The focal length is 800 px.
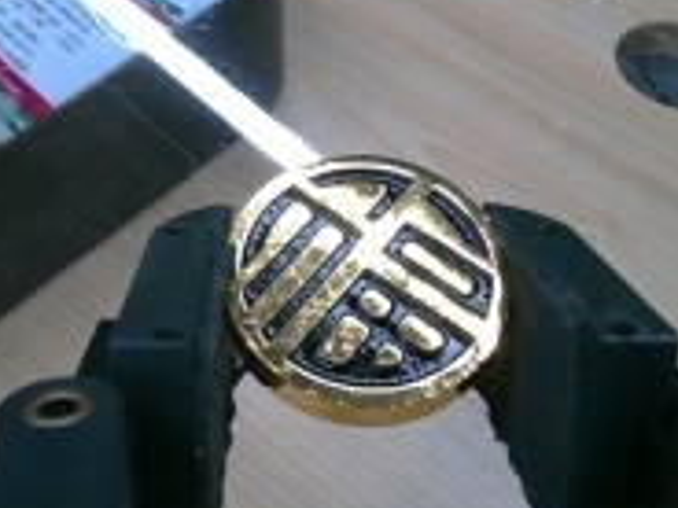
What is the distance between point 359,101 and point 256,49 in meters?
0.051

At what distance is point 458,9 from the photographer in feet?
1.079

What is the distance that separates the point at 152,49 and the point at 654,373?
190 millimetres

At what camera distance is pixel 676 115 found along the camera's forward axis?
0.987 feet

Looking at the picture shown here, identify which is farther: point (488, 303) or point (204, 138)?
point (204, 138)

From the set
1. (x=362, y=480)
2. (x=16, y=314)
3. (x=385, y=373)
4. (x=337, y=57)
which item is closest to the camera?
(x=385, y=373)

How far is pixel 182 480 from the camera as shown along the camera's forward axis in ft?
0.236

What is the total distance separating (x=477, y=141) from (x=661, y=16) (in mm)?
109

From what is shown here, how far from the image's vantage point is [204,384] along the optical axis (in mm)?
71

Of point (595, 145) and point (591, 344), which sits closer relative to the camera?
point (591, 344)

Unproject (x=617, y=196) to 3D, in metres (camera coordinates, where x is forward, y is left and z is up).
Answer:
(0.278, -0.094, 0.020)

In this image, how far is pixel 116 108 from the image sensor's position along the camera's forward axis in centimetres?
22.3

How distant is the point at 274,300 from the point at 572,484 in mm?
36

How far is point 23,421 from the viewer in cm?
6.5

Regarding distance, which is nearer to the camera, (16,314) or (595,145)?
(16,314)

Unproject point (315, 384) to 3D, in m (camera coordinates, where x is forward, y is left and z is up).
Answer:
(0.085, 0.003, -0.014)

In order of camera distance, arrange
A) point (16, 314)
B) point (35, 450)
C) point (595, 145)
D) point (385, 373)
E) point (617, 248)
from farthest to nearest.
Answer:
point (595, 145) > point (617, 248) > point (16, 314) > point (385, 373) > point (35, 450)

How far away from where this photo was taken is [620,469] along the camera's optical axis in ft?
0.247

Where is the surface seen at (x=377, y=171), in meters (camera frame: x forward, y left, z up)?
(0.099, -0.005, 0.010)

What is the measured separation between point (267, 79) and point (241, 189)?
0.134 ft

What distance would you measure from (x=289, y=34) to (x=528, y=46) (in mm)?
95

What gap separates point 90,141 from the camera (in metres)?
0.223

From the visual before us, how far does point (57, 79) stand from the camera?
0.232 meters
